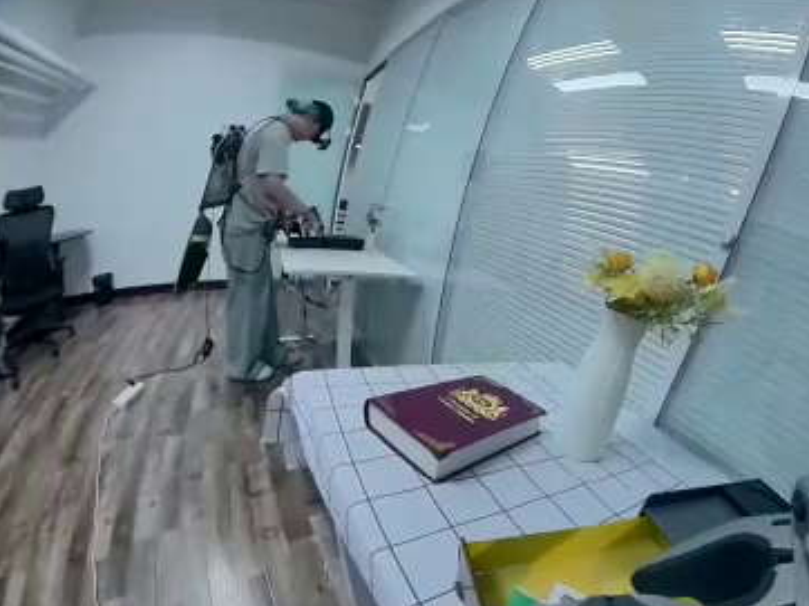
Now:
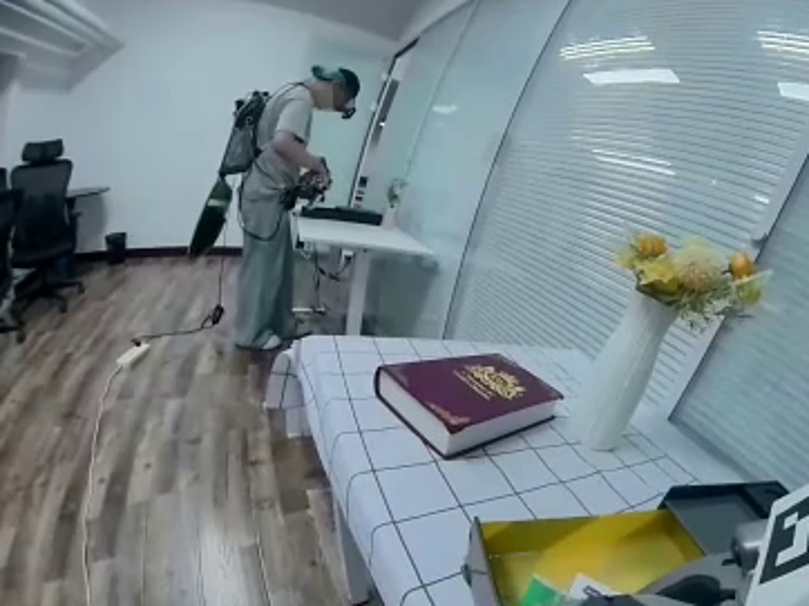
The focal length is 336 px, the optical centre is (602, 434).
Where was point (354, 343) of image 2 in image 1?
[342, 376]
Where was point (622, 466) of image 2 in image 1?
[607, 475]
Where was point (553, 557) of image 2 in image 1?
[539, 569]
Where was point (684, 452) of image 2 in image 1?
[670, 456]
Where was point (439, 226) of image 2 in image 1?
[420, 246]
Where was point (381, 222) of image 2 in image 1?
[363, 247]
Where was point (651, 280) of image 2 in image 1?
[618, 297]
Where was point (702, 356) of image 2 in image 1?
[681, 361]
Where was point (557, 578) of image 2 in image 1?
[538, 589]
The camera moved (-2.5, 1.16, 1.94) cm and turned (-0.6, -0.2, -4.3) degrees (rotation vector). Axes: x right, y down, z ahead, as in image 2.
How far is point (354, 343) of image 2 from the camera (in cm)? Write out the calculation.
Match in image 1: (342, 376)
Lens distortion: too large to triangulate
Depth by eye ~ 47.6 cm
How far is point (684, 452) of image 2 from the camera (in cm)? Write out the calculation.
Match in image 1: (670, 456)
Lens distortion: small
Corrected for the turn = (670, 456) rotated by (0.6, 0.2, 4.3) degrees = (669, 458)
Parallax in x = 669 - 684 = -15 px
Pixels from centre = 669 - 602 = 67 px
Depth = (focal length * move right - pixels from centre * move ahead) / parallax = (336 * (-2.5) - 67 * 1.94) / (-15) = (-840 - 129.98) / (-15) = -969.98 / (-15) = 64.7 cm
